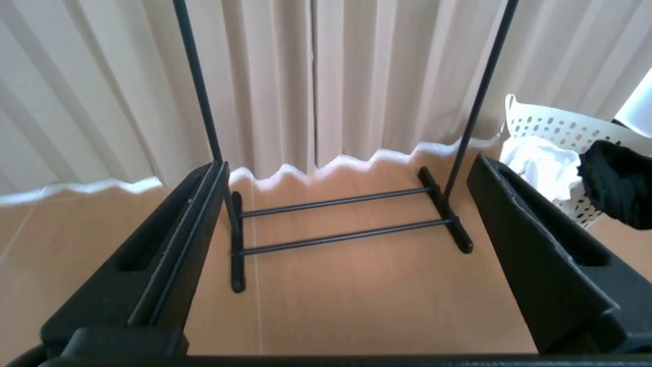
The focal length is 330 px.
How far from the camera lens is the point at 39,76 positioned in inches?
38.86

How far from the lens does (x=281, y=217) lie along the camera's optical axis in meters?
1.227

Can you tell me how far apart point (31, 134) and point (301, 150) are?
0.908m

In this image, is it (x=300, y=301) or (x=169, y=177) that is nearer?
(x=300, y=301)

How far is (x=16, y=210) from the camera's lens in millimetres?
1262

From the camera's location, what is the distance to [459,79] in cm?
125.8

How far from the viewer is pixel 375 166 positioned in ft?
4.698

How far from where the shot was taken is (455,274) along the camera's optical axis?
3.435 ft

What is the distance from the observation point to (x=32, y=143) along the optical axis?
113.4cm

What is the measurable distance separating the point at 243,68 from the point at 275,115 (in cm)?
21.8

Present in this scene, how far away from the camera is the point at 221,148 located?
49.10 inches

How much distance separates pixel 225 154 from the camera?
4.156 feet

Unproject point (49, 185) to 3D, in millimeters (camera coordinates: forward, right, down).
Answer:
(1278, -1050, 14)

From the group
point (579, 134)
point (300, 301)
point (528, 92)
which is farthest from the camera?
point (528, 92)

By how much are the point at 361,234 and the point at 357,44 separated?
63.1 centimetres

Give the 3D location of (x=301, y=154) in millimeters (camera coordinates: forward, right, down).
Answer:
(1302, -85, -106)

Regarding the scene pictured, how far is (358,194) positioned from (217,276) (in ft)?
1.944

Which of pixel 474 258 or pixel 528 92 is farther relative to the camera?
pixel 528 92

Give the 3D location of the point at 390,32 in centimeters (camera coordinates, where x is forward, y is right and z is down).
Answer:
(108.2, 21.9, -48.3)

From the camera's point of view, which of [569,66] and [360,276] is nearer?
[360,276]

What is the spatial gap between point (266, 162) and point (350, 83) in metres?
0.434

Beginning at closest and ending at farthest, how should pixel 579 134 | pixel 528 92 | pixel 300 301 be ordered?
pixel 300 301 < pixel 579 134 < pixel 528 92

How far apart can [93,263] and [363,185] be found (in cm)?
98.2
